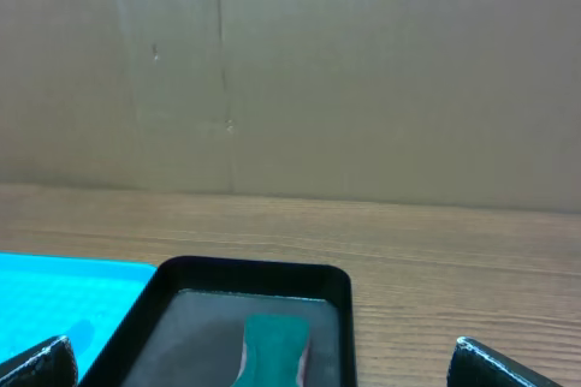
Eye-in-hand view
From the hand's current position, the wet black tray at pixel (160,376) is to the left.
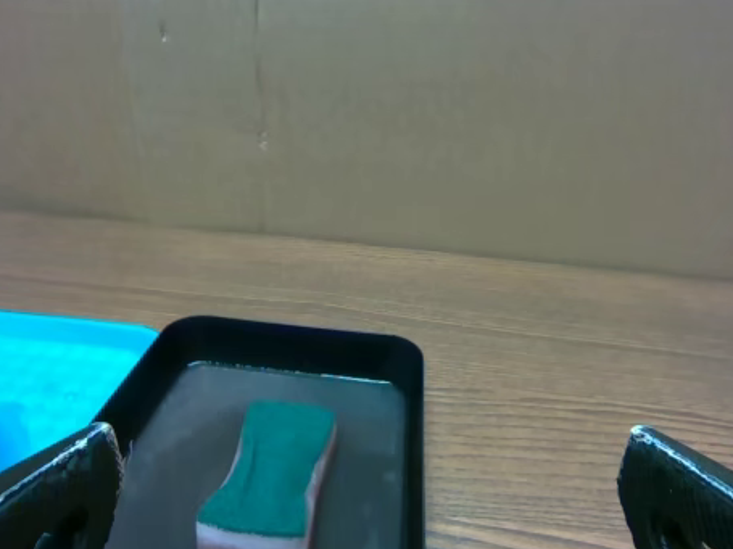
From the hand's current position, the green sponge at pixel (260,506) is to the left.
